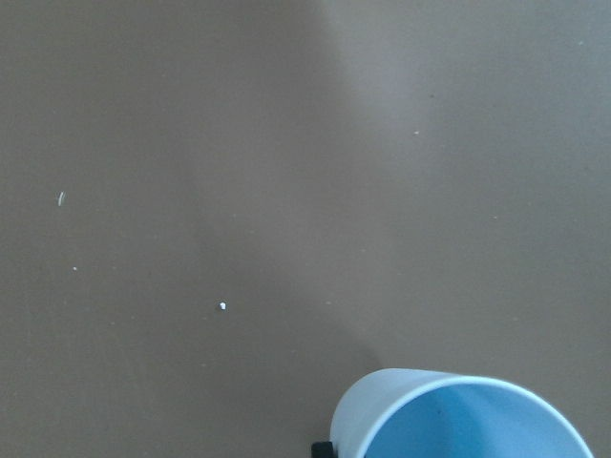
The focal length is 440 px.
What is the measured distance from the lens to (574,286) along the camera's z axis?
241mm

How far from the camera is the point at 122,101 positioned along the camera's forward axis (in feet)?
0.777

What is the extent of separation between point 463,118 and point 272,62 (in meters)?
0.111

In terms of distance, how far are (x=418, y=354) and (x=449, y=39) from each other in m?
0.178

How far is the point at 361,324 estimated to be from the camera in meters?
0.230

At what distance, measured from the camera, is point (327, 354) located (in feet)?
0.744

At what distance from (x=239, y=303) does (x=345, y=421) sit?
0.076 meters

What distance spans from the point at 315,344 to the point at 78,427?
4.77 inches

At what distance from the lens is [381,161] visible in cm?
24.3

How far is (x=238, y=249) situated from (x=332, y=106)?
0.094 metres

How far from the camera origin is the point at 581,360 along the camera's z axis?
23.6cm

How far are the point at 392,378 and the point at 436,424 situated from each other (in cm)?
3.2

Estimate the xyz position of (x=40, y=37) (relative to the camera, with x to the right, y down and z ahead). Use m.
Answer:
(-0.143, -0.105, 0.238)

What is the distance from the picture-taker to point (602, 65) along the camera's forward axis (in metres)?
0.260

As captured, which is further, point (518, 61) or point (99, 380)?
point (518, 61)

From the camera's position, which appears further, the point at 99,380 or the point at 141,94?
the point at 141,94

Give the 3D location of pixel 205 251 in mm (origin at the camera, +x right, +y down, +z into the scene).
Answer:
(-52, 10, 229)

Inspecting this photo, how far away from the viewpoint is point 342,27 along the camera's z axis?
252 millimetres

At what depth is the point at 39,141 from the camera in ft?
0.758

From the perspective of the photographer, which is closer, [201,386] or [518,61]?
[201,386]

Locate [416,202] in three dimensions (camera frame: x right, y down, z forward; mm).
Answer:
(60, -16, 241)
